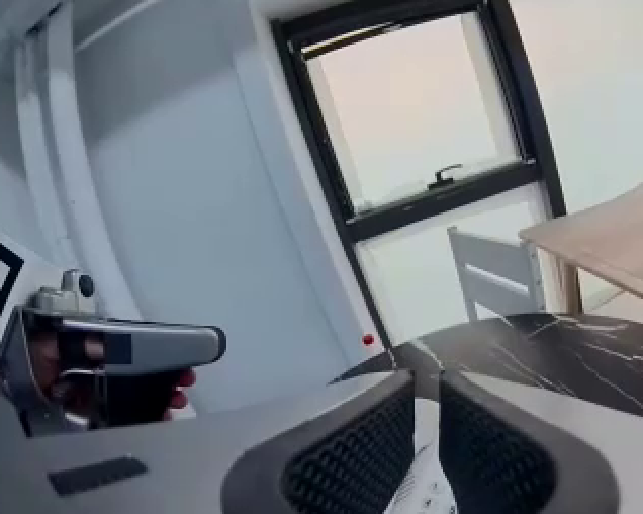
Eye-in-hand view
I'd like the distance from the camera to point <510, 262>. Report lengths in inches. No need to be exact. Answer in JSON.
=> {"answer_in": 23}
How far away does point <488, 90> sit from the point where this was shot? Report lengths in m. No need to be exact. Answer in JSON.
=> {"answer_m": 1.05}
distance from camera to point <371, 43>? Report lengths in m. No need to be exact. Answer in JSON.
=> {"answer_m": 1.09}
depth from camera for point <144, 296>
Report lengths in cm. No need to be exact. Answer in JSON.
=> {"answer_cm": 115}
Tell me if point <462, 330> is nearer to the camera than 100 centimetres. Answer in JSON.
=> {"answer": true}
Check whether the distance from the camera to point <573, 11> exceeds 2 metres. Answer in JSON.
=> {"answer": false}
